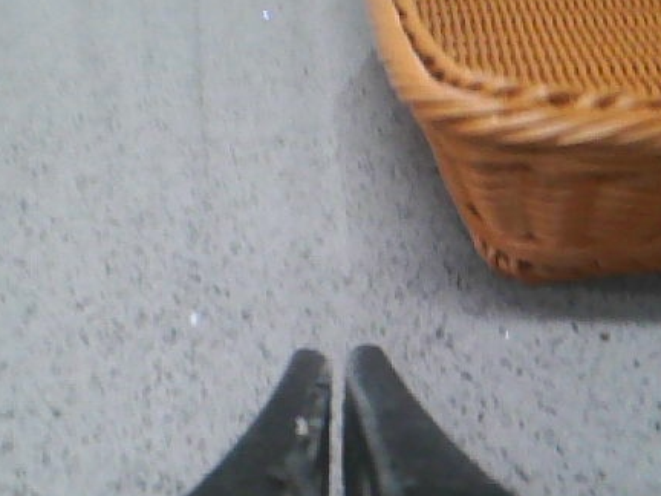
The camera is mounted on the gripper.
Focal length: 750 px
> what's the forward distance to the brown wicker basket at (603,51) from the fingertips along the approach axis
26.4 cm.
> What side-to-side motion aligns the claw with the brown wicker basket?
Right 13.1 cm.
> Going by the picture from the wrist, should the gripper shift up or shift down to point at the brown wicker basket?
Up.
